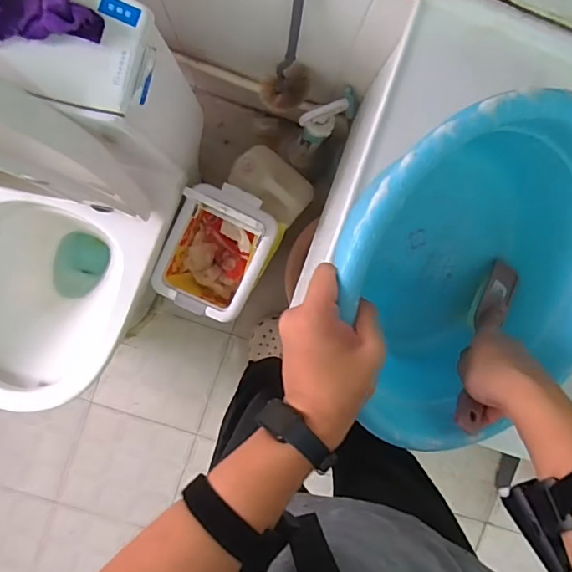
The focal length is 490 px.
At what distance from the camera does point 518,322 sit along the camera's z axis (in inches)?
22.64

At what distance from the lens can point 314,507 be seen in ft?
1.788

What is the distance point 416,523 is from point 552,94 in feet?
1.555

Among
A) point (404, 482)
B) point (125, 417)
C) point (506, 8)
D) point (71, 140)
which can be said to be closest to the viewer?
point (506, 8)

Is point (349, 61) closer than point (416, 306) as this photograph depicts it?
No

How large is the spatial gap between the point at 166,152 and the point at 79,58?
0.276 meters

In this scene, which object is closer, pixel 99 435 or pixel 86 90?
pixel 86 90

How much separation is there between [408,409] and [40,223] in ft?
3.059

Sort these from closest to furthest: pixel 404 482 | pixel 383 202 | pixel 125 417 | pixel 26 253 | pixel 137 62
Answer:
pixel 383 202 → pixel 137 62 → pixel 404 482 → pixel 26 253 → pixel 125 417

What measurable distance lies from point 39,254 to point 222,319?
1.437ft

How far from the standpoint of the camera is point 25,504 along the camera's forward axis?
1.450 metres

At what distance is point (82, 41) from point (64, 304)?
0.756 m

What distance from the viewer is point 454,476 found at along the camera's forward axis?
1.476m

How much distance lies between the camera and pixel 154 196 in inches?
36.13

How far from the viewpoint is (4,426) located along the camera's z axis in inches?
55.47

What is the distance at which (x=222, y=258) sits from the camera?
1.199m

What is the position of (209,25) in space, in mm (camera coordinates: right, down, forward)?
(-135, -464, 896)

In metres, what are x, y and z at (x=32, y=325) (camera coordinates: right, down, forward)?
(-0.574, 0.091, 1.151)

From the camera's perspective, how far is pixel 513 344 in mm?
475

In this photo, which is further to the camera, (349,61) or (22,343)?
(22,343)

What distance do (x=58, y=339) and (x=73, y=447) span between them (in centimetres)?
44.2

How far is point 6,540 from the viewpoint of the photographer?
144.6 cm

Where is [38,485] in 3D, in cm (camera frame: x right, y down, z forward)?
(-70.5, 57.2, 144.4)
